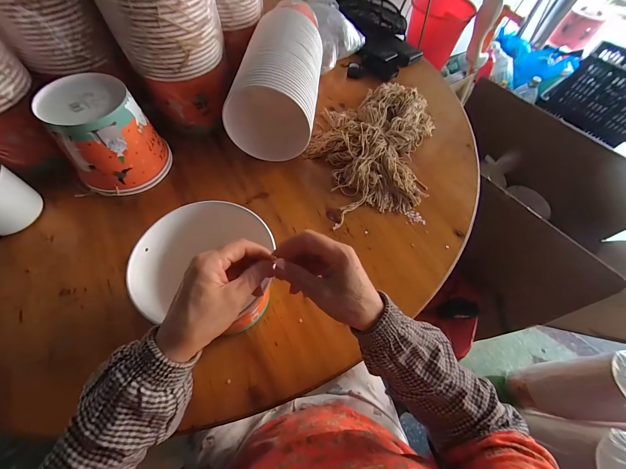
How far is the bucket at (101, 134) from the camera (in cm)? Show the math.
Opposite edges: (64, 76), (146, 190)
Real size ≈ 25.0 cm
Size in the image = √((146 - 64)² + (190 - 76)²) = 140 px
Focal length ≈ 270 px
Distance from the camera = focal length × real size / size in the image = 270 × 25.0 / 140 = 48.2 cm
